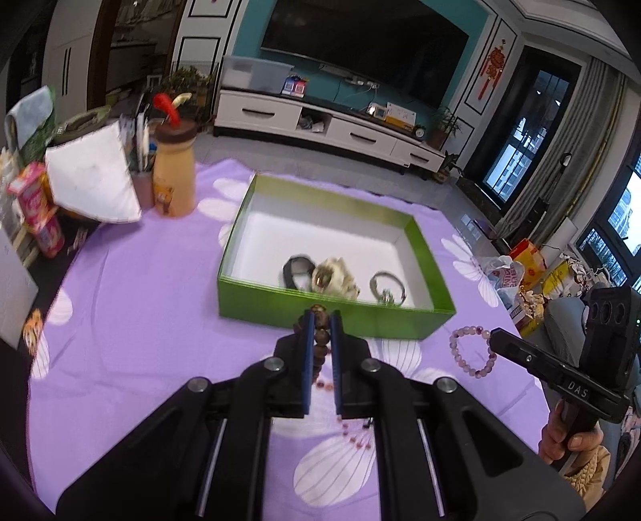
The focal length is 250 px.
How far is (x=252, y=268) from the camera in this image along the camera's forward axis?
0.314m

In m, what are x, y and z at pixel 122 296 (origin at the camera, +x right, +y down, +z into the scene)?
(-0.233, 0.050, 0.217)

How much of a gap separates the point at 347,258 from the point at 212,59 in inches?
77.26

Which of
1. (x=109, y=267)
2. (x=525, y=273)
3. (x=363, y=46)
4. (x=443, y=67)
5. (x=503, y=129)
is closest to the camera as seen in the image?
(x=109, y=267)

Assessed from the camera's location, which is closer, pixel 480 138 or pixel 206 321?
pixel 206 321

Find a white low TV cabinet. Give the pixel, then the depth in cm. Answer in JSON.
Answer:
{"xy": [321, 124], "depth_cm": 175.5}

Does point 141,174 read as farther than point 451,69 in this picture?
No

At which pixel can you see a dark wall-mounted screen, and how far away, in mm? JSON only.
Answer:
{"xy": [360, 44], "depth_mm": 1405}

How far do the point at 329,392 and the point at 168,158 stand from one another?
0.352m

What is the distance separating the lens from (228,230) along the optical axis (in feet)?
1.149

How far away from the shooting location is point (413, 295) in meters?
0.363

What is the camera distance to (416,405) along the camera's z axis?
66 millimetres

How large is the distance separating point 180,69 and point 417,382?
2.021 meters

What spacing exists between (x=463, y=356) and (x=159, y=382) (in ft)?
1.323

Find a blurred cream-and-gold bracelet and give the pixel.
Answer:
(334, 277)

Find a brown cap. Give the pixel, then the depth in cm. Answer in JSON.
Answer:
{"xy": [176, 133], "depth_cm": 24.9}

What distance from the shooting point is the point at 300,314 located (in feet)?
0.805

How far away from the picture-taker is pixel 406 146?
1911 mm

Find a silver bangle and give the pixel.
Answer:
(388, 286)

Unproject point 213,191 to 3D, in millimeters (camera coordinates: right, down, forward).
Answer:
(-194, -113, 404)

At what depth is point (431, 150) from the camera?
1993mm

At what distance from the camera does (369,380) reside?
7.3 centimetres

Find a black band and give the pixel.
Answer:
(298, 272)
